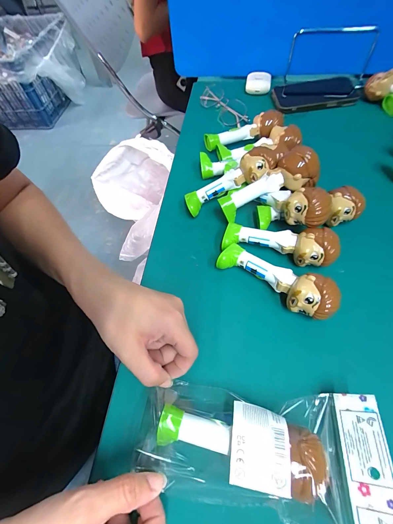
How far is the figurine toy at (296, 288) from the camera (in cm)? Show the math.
Edges: (216, 261), (339, 305)
Actual span: about 13.8 cm
Span in the image = sqrt((339 - 216)^2 + (305 - 261)^2) = 131 px
Focal length: about 250 px
Depth = focal length * actual span / span in the image = 250 * 13.8 / 131 = 26.3 cm
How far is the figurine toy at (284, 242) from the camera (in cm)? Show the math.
Edges: (221, 244), (340, 249)
Actual span: about 13.7 cm
Span in the image = sqrt((340 - 221)^2 + (249 - 244)^2) = 119 px
Depth = focal length * actual span / span in the image = 250 * 13.7 / 119 = 28.8 cm
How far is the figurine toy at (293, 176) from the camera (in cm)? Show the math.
Edges: (220, 207), (318, 158)
Actual span: about 13.4 cm
Span in the image = sqrt((318 - 220)^2 + (207 - 158)^2) = 110 px
Depth = focal length * actual span / span in the image = 250 * 13.4 / 110 = 30.5 cm
